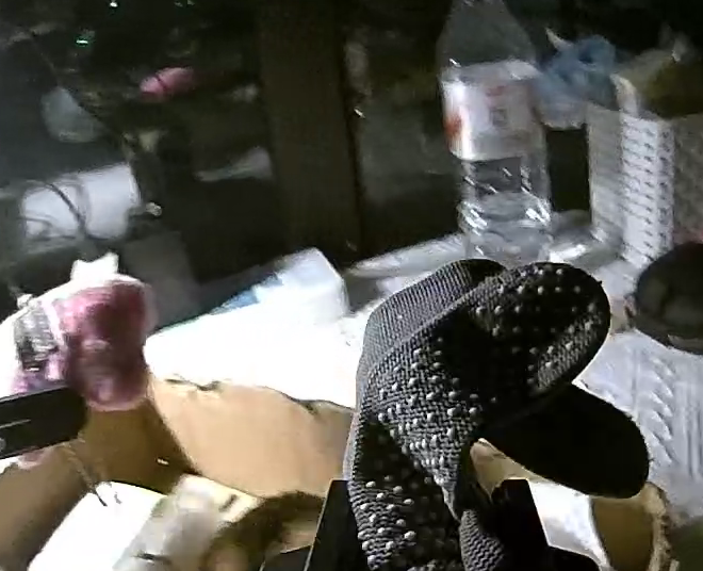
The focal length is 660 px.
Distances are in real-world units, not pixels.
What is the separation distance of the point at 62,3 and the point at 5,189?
0.523 ft

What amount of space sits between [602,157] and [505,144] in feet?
0.368

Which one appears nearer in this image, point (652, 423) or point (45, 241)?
point (652, 423)

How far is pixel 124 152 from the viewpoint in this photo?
1.699 ft

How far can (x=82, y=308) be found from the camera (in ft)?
0.683

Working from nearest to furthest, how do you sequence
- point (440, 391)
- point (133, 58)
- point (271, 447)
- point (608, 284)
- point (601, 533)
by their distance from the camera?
point (440, 391), point (601, 533), point (271, 447), point (608, 284), point (133, 58)

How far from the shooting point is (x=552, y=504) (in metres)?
0.193

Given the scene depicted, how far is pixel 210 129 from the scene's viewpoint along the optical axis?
1.728 ft

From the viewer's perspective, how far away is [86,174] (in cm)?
51.6

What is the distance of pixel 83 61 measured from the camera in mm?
484

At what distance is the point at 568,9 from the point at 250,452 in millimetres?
447

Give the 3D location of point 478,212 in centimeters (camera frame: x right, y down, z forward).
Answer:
(8.3, -4.8, 42.4)

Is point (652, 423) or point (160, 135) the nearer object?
point (652, 423)

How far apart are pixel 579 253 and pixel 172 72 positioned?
356mm

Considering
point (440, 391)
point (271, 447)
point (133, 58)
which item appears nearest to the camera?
point (440, 391)

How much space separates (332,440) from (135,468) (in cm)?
12.7

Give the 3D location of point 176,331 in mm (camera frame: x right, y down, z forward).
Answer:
(-118, 30, 428)

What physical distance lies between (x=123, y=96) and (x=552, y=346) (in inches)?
19.05

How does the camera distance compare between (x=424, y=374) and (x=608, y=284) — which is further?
(x=608, y=284)

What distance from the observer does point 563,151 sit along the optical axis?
1.745 feet

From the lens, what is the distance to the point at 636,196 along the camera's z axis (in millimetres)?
425

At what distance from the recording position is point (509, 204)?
1.356ft

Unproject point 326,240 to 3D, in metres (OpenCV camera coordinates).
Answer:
(-0.022, -0.039, 0.568)
